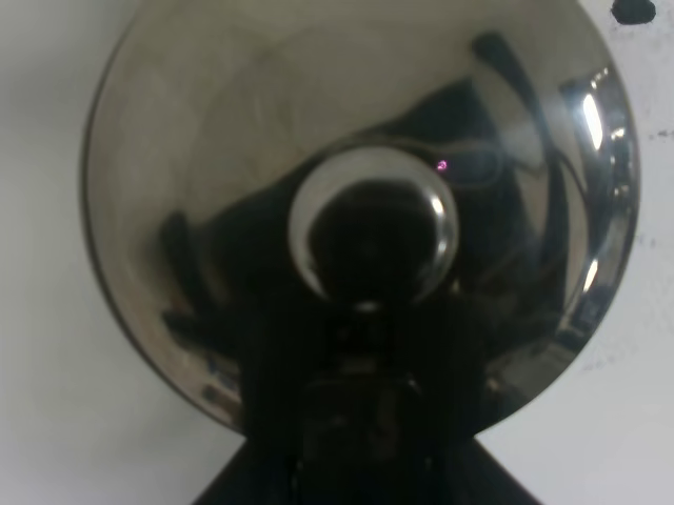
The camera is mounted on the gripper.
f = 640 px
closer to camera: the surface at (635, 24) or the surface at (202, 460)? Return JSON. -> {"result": "surface at (635, 24)"}
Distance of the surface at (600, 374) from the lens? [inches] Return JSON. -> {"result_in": 7.5}
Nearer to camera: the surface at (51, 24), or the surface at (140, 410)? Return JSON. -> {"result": "surface at (51, 24)"}
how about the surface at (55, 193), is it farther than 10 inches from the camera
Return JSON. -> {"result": false}
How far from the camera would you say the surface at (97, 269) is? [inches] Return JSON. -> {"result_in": 7.3}
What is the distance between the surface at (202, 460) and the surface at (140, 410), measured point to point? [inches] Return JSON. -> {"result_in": 1.0}
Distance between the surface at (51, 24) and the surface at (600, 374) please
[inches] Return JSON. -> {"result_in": 7.2}
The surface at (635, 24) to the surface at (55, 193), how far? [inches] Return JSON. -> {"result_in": 6.4}
